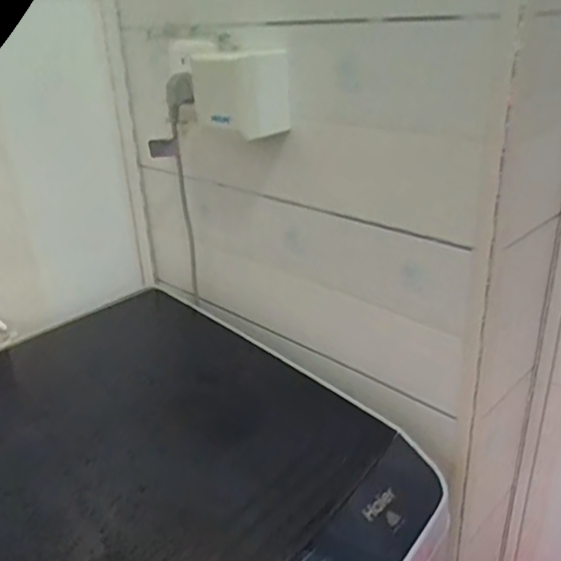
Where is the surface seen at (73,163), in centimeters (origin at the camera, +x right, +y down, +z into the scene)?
(-29.9, -16.9, 81.1)

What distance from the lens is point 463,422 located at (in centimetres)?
59.4

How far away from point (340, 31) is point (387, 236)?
21.3cm

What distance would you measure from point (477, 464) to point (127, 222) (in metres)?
0.618

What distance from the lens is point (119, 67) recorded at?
32.19 inches

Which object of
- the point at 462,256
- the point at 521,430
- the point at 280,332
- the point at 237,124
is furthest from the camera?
the point at 280,332

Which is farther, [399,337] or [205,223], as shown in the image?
[205,223]

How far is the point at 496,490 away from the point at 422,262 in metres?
0.341

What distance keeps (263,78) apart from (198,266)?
332mm

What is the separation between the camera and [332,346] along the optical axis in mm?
699

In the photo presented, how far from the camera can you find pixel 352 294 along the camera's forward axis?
0.650 m

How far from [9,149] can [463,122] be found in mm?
580

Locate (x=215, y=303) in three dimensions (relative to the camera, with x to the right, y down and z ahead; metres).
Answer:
(-0.097, 0.035, 0.845)

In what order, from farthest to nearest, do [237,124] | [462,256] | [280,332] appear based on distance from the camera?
1. [280,332]
2. [237,124]
3. [462,256]

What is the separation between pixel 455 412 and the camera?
0.597 m

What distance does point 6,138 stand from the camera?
0.735 meters

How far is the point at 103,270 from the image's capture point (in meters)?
0.885

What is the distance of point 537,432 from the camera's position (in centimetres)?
73.2

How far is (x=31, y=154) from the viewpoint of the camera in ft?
2.499

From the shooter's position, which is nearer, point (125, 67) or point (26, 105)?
point (26, 105)

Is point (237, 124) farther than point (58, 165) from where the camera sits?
No

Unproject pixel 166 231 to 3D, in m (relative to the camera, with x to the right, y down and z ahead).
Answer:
(-0.183, -0.078, 0.903)

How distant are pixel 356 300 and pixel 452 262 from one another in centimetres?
14.7
